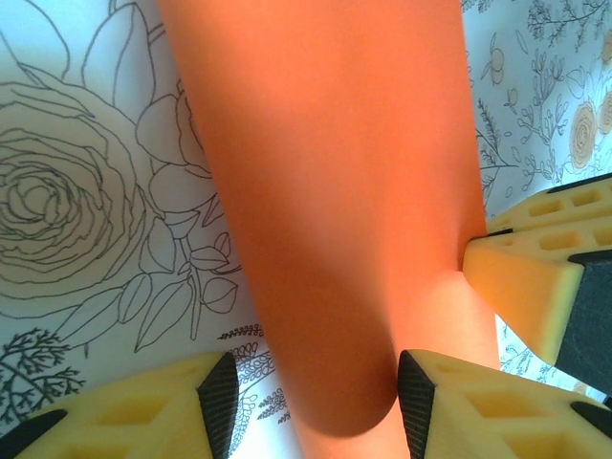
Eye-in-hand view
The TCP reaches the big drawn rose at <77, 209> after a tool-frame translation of 4.6 cm to the left, 4.5 cm up and 0.5 cm back.
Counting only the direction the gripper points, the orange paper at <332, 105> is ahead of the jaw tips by 2.4 cm.
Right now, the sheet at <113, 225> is 5.8 cm from the gripper tips.
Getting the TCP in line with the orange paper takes 0.4 cm to the right and 6.0 cm up.
